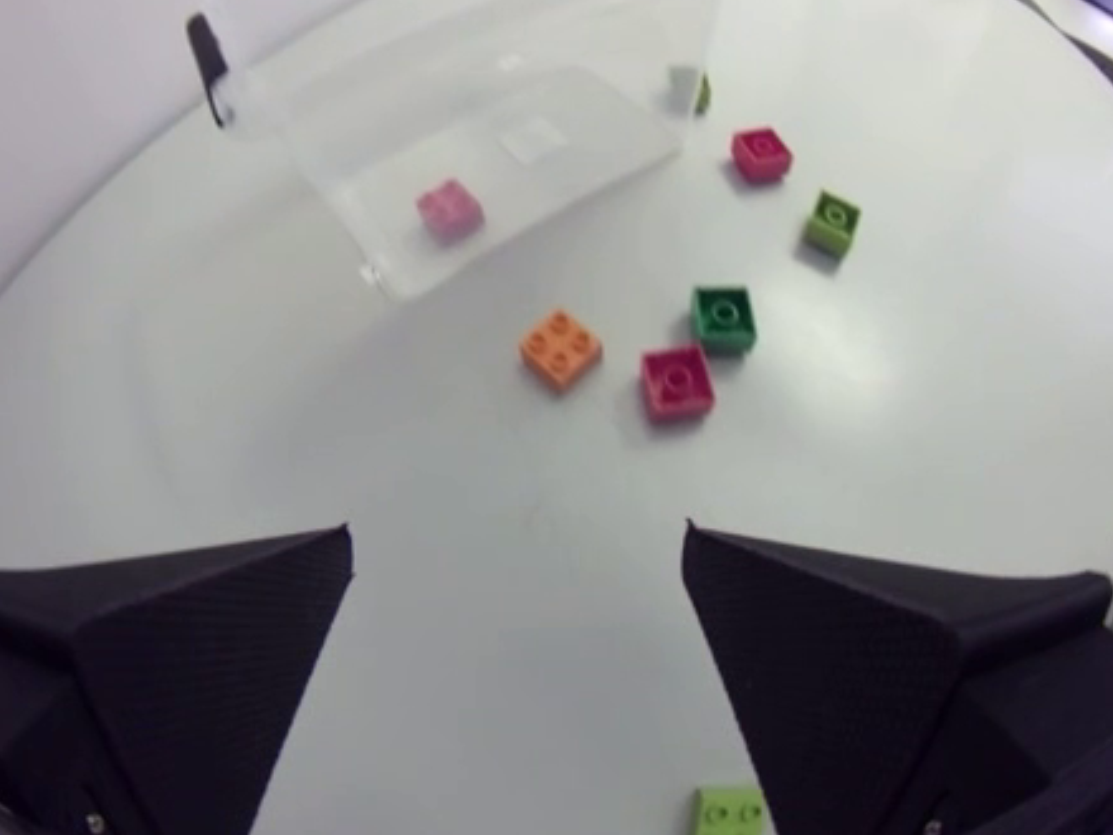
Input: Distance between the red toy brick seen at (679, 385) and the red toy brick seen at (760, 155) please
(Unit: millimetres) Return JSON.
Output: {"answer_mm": 182}
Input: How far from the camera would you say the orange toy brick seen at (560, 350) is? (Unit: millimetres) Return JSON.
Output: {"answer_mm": 296}
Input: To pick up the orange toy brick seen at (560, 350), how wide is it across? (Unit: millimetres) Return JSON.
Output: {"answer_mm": 33}
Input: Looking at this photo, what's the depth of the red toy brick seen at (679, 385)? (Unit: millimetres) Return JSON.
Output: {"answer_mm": 286}
